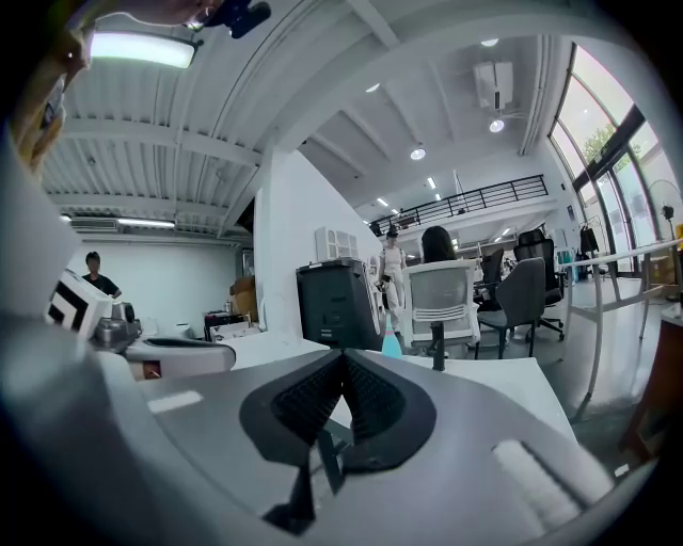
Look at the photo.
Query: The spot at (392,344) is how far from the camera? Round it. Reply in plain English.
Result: About 2ft.
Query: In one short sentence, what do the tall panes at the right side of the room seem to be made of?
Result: They seem to be made of glass.
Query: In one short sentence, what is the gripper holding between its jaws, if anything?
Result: The gripper isn't holding anything.
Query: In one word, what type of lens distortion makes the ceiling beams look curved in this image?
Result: Fisheye
